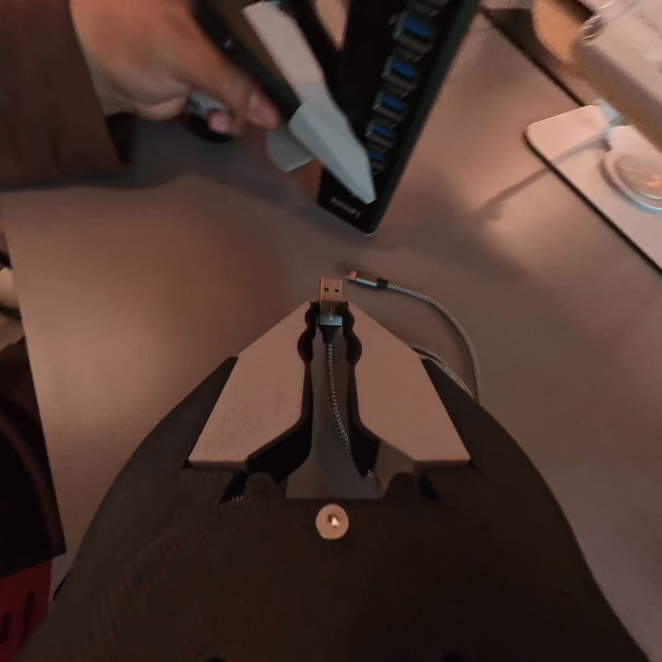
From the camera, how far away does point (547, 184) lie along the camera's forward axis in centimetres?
27.6

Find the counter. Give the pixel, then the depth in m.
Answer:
[179,286], 0.173 m

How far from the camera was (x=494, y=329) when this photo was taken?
0.202 meters

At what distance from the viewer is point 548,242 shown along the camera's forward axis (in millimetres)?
246

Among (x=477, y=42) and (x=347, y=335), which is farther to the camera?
(x=477, y=42)

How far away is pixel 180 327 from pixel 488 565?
0.170 meters

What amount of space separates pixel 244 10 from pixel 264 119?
40mm

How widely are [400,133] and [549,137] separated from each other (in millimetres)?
277

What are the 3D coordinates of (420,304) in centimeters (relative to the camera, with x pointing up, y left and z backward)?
(1.9, -6.4, -19.9)

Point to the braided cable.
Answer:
[470,345]

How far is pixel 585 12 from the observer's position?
206 millimetres

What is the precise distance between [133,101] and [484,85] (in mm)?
369

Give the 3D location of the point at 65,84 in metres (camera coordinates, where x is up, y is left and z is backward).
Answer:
(0.137, 0.148, -0.155)

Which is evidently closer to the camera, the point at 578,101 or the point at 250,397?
the point at 250,397

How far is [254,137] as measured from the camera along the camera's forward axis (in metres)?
0.232

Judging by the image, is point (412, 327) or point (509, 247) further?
point (509, 247)

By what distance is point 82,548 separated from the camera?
0.162 ft

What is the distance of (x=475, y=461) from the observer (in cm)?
6.4

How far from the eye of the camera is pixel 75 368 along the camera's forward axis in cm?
14.7
